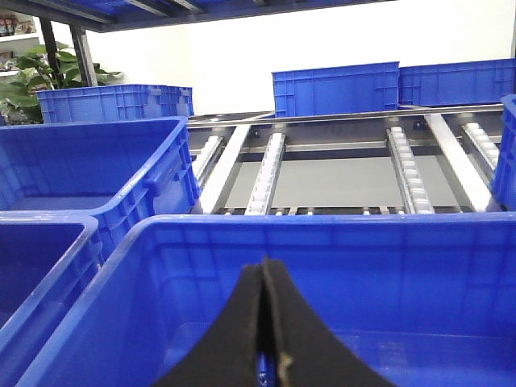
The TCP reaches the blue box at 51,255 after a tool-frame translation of 0.25 m left, 0.17 m down and 0.32 m forward.
